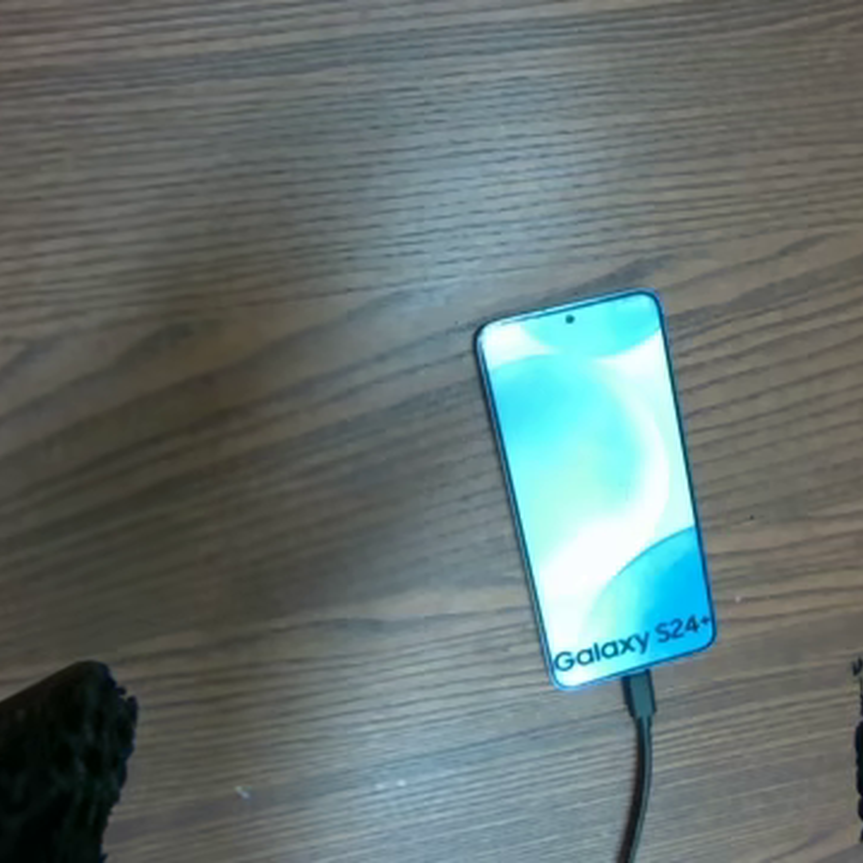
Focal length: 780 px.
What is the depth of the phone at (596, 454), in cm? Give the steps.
Physical span ≈ 15.6 cm
Edges: (564, 307), (644, 668)
Apparent span = √((644 - 564)² + (668 - 307)²) = 370 px
Depth = focal length × physical span / apparent span = 780 × 15.6 / 370 = 32.9 cm
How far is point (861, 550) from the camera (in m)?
0.354
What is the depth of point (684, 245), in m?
0.315
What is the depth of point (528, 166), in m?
0.299
